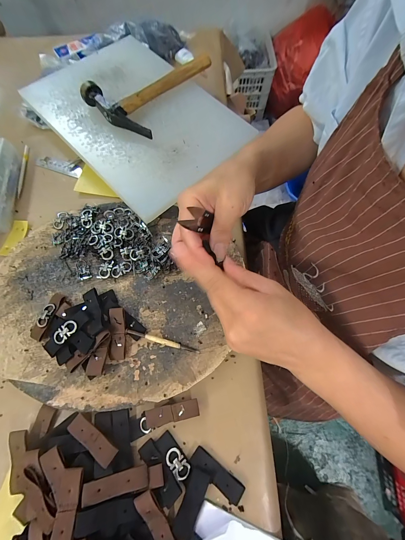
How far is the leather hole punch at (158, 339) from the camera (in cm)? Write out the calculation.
Edges: (125, 331), (199, 351)
True size ≈ 9.6 cm
Apparent size = √((199 − 125)² + (351 − 331)²) = 77 px
Focal length ≈ 230 px
Distance from the camera = focal length × true size ÷ apparent size = 230 × 9.6 ÷ 77 = 28.7 cm
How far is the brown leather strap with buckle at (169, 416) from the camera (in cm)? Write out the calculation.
Edges: (141, 423), (198, 404)
True size ≈ 7.0 cm
Apparent size = √((198 − 141)² + (423 − 404)²) = 60 px
Distance from the camera = focal length × true size ÷ apparent size = 230 × 7.0 ÷ 60 = 26.8 cm
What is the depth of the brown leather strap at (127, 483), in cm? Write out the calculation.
Edges: (81, 494), (162, 473)
True size ≈ 8.8 cm
Apparent size = √((162 − 81)² + (494 − 473)²) = 84 px
Distance from the camera = focal length × true size ÷ apparent size = 230 × 8.8 ÷ 84 = 24.1 cm
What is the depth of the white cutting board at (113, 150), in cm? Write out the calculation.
Edges: (79, 60), (199, 181)
True size ≈ 30.3 cm
Apparent size = √((199 − 79)² + (181 − 60)²) = 170 px
Distance from the camera = focal length × true size ÷ apparent size = 230 × 30.3 ÷ 170 = 41.0 cm
